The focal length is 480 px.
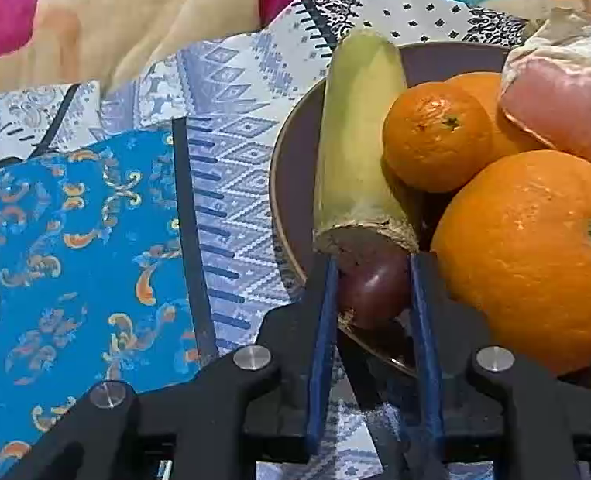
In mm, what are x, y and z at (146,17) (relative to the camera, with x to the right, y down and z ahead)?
(-137, -185, 369)

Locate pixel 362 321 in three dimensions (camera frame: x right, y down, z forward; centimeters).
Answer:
(1.8, 2.3, 13.2)

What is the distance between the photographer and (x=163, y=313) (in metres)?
0.169

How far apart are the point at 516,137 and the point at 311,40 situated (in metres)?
0.218

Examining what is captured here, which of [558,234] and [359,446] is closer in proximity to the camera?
[558,234]

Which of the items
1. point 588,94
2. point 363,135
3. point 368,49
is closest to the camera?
point 588,94

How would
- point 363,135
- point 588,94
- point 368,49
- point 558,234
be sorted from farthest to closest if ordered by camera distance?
point 368,49 > point 363,135 > point 588,94 > point 558,234

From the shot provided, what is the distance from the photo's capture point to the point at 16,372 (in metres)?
0.153

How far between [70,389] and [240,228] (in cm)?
9.2

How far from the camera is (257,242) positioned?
7.28 inches

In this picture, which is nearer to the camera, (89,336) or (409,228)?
(409,228)

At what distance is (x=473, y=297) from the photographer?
0.109 m

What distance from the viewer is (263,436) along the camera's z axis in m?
0.073

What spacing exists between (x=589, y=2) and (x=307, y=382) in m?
0.551

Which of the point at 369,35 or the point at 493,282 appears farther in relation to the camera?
the point at 369,35

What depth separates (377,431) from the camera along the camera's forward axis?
0.140 m

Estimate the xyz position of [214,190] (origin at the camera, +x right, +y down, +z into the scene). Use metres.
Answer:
(-0.035, -0.020, 0.200)

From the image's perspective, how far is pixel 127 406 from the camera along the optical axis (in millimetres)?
74

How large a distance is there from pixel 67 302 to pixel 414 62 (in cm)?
19.7

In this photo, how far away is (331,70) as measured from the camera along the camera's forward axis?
0.189 meters

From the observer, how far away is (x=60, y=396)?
0.489 ft

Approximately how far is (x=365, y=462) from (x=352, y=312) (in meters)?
0.049

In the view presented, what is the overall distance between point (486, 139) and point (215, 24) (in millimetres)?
285
